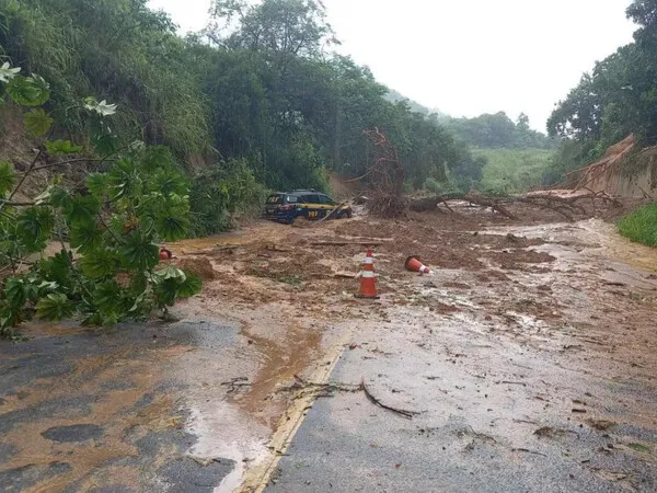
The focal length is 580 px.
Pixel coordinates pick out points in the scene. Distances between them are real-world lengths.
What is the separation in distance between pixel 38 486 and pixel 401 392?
259cm

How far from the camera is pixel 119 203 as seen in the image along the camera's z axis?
6253 millimetres

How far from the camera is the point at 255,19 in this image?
31007mm

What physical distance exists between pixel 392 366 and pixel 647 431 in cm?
215

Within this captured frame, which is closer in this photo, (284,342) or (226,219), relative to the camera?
(284,342)

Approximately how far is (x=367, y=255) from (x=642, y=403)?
488cm

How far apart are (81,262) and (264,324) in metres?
2.15

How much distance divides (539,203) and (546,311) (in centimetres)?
1922

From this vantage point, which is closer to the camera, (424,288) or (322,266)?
(424,288)

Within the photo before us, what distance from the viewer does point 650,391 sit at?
4847 millimetres

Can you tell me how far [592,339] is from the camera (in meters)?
6.71

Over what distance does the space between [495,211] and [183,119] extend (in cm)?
1524

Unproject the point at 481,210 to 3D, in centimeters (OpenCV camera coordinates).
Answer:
(772, -180, 2904)

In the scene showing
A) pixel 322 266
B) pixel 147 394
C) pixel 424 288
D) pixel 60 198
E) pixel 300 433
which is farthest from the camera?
pixel 322 266

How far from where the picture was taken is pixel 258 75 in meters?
28.0

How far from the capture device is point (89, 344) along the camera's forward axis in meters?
5.78

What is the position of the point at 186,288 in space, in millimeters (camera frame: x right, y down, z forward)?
(-1537, 458, 6379)

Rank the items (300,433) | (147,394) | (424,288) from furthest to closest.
(424,288), (147,394), (300,433)

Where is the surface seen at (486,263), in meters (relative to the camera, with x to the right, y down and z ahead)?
(3.59, 0.39, 13.05)

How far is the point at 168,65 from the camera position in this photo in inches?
937

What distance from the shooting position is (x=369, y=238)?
1721 centimetres

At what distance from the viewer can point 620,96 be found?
96.1 feet
